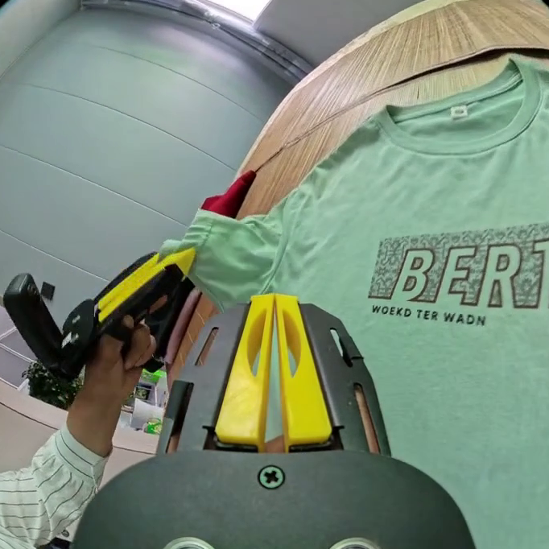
Input: Any idea how far the point at x=438, y=465 is from the point at x=197, y=386?
A. 307 millimetres
B. 163 millimetres
Output: B.
Input: How far does the camera sit from the point at x=417, y=425?
A. 117 millimetres
B. 993 millimetres
C. 487 millimetres
D. 238 millimetres
Output: A.
Input: Is the point at x=438, y=465 farther from the camera than the point at x=306, y=423, or is it the other way around?
A. the point at x=306, y=423
B. the point at x=438, y=465
Output: B.
Input: The point at x=150, y=435 and the point at x=302, y=165: which one is nearer to the camera?
A. the point at x=302, y=165
B. the point at x=150, y=435
Output: A.
